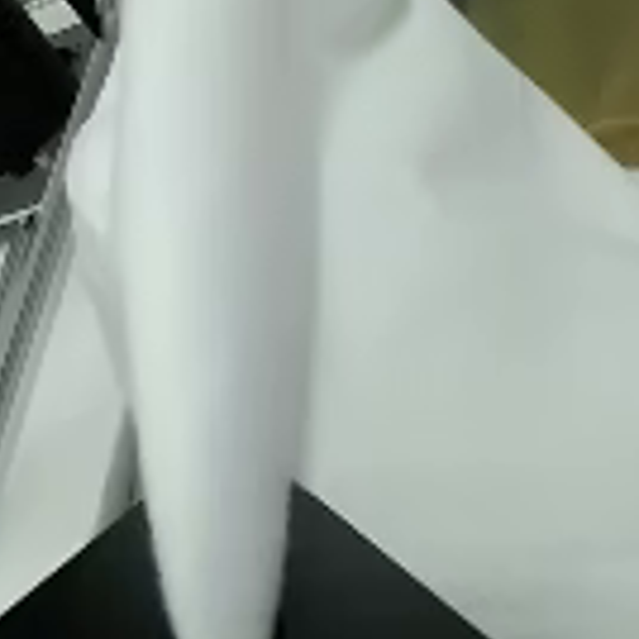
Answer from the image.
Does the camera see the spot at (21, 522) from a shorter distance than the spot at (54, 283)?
Yes
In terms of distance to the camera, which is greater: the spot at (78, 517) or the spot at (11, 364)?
The spot at (11, 364)
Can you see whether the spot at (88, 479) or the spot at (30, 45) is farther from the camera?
The spot at (30, 45)
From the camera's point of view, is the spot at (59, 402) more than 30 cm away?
Yes
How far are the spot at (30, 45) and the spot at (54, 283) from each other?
Around 14.4 cm
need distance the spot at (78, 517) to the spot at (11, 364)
Around 12.4 cm
